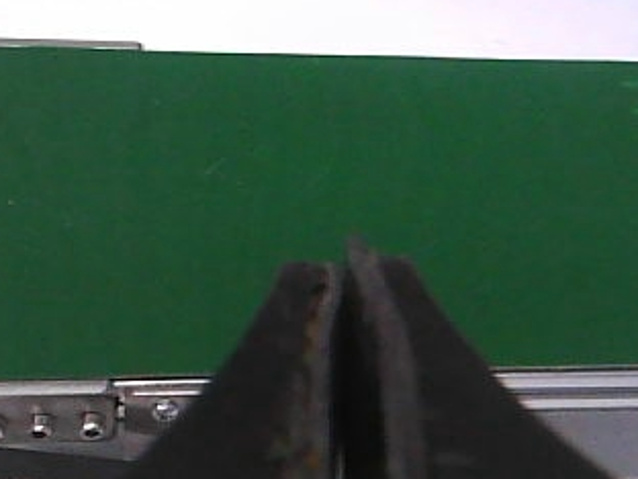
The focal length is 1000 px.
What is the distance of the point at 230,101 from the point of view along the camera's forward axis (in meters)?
0.390

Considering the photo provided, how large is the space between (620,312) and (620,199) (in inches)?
2.03

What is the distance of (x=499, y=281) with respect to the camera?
347 millimetres

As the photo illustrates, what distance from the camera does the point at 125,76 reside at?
0.393m

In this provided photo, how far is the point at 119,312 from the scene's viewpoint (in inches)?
12.84

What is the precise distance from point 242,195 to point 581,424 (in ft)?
0.458

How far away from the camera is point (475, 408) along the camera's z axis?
0.085 meters

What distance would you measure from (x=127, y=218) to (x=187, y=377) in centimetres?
6.6

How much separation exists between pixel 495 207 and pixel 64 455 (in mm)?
168

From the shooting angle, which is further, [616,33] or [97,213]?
[616,33]

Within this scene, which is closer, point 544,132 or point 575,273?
point 575,273

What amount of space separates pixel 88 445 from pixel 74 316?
0.127ft

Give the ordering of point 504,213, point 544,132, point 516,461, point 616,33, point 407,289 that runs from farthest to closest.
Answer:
1. point 616,33
2. point 544,132
3. point 504,213
4. point 407,289
5. point 516,461

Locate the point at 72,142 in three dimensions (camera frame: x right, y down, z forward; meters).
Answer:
(-0.090, -0.036, 0.369)

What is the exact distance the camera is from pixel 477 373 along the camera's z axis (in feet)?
0.302

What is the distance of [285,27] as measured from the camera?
0.526 metres

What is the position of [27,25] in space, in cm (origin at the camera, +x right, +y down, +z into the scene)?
(-14.9, -10.9, 50.7)

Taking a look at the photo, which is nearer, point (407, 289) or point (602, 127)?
point (407, 289)

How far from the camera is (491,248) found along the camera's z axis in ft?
1.167

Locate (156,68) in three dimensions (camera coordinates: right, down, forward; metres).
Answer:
(-0.065, -0.068, 0.397)

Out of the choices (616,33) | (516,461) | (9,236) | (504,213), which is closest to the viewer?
(516,461)

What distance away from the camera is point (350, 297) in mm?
119

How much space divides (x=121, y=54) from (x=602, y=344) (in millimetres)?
213
